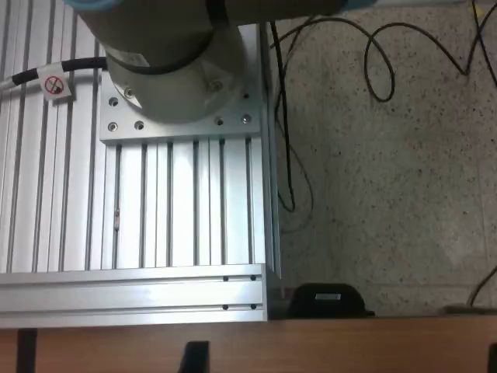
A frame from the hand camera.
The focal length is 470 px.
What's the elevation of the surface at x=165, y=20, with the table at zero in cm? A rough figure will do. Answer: Around 19 cm
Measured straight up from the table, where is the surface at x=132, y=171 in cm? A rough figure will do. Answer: Around 0 cm
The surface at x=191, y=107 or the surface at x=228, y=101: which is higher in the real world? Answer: The surface at x=191, y=107
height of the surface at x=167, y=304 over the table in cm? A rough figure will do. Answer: Around 0 cm
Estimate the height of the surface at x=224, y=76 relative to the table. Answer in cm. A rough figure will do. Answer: Around 6 cm
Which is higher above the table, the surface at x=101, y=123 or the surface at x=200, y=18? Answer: The surface at x=200, y=18
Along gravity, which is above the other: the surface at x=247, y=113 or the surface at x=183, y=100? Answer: The surface at x=183, y=100
